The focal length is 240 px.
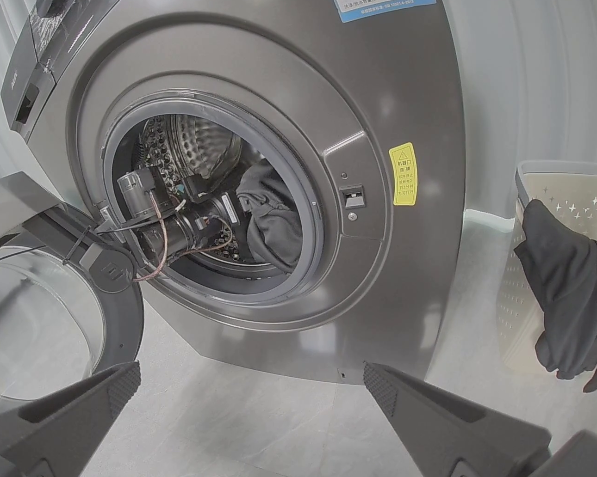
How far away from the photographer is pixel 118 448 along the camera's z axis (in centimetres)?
41.9

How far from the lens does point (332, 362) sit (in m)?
0.437

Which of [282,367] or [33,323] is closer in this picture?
[33,323]

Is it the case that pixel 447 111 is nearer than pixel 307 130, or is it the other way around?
pixel 447 111

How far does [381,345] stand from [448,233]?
8.93 inches

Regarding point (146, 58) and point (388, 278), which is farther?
point (388, 278)

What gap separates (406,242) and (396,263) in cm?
2.9

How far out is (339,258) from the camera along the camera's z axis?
0.902 ft

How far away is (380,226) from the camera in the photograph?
235 millimetres

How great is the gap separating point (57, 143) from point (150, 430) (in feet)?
2.437

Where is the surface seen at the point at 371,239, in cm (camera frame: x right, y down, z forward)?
(7.5, 0.1, 24.8)

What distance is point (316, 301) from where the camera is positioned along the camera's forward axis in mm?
333

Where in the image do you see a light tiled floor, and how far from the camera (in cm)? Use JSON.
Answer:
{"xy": [264, 443], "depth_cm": 43.0}

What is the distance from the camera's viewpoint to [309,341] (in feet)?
1.326

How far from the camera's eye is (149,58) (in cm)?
16.4

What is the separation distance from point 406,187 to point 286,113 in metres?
0.118

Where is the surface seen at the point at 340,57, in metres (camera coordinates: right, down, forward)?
(0.035, -0.127, 0.148)

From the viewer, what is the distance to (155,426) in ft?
1.582
